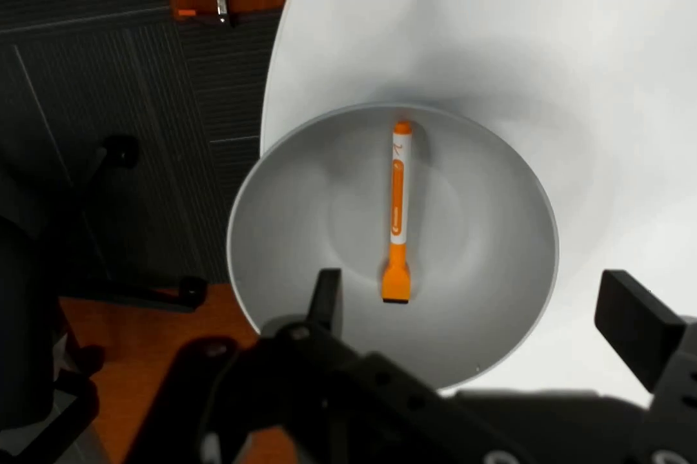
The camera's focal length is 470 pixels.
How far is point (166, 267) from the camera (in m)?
1.20
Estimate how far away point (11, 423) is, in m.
0.84
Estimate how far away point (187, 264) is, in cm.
119.0
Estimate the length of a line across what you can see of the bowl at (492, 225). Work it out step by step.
Real size ≈ 16.8 cm
Edges: (241, 186), (553, 286)
Size in pixels = √((553 - 241)² + (286 - 186)²) = 328 px
